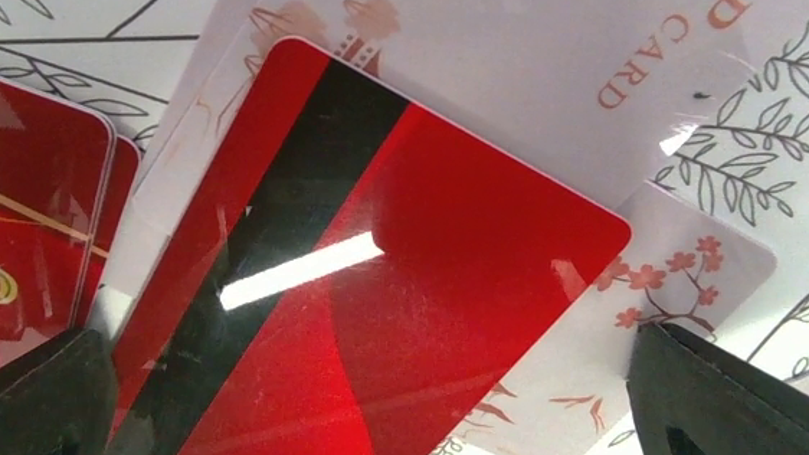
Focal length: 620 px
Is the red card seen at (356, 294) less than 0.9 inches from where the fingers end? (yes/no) yes
